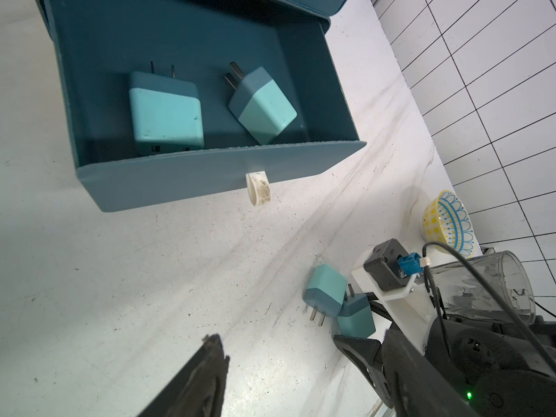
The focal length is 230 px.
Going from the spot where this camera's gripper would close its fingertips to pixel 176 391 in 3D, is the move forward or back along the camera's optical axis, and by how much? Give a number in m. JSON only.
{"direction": "back", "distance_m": 0.028}

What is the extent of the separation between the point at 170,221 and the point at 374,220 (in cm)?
30.1

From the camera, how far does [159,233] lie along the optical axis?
0.750 feet

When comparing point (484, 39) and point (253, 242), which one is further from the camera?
point (484, 39)

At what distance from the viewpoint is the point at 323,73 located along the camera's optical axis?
0.673 ft

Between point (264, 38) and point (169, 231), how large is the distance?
0.639 feet

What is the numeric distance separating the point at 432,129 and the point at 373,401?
62.5 cm

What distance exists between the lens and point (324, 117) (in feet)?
0.710

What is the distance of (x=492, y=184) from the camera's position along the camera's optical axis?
53.1 cm

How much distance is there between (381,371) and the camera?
0.201 metres

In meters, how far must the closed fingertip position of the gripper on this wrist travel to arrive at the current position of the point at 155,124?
0.130

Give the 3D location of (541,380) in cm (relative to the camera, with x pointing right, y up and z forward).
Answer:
(17.2, -10.5, 13.6)

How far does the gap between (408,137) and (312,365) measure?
1.575ft

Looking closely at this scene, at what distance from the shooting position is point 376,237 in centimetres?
37.1

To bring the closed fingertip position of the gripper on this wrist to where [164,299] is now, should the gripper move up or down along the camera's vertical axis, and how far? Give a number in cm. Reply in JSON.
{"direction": "down", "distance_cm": 2.5}

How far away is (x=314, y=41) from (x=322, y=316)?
276 mm

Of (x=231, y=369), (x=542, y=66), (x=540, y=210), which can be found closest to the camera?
(x=231, y=369)

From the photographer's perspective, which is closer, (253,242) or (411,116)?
(253,242)

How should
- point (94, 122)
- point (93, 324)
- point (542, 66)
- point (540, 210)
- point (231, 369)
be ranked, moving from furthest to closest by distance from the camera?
point (540, 210)
point (542, 66)
point (231, 369)
point (93, 324)
point (94, 122)

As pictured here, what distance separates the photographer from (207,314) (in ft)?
0.753

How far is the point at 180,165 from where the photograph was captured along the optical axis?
0.393ft

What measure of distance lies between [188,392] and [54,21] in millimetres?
162

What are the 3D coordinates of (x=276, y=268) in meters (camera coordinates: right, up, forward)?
(0.000, -0.066, 0.275)

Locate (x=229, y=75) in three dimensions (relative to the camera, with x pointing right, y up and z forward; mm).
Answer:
(-38, 101, 195)

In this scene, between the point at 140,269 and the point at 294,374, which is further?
the point at 294,374

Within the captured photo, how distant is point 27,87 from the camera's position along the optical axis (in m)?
0.212

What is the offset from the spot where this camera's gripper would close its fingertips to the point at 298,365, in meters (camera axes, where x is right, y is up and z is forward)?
(0.014, -0.111, 0.161)
